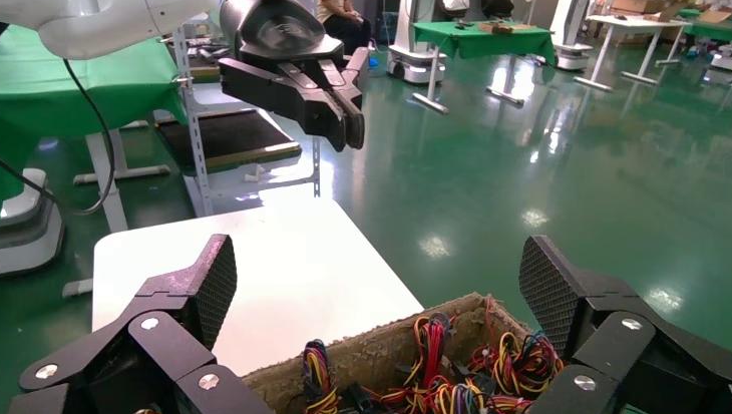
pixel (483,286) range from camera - 6 ft
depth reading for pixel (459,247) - 7 ft
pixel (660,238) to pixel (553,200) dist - 2 ft
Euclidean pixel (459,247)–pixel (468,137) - 4 ft
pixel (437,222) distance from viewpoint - 7 ft
